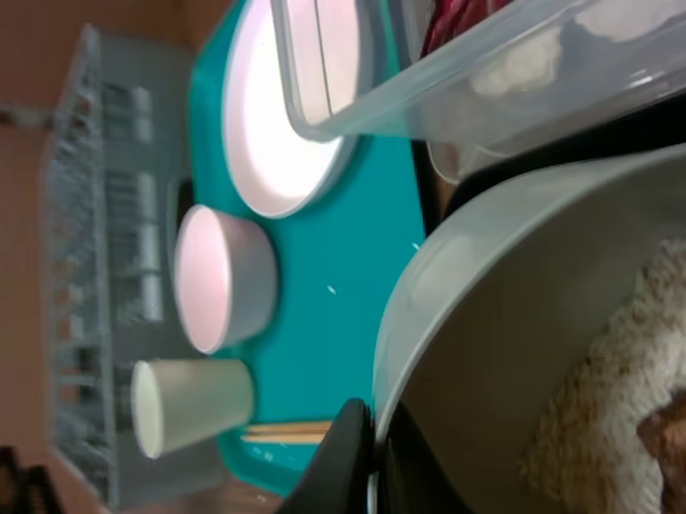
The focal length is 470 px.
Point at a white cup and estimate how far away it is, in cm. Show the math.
Location: (192, 393)
Edges: (133, 410), (253, 403)
Size in pixels = √((253 - 133)² + (410 - 403)²) = 120 px
Actual size ≈ 9.8 cm
Distance from the camera = focal length × actual size / size in pixels = 470 × 9.8 / 120 = 38.4 cm
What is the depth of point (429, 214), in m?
0.25
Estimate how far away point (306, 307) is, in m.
0.35
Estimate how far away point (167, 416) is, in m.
0.35
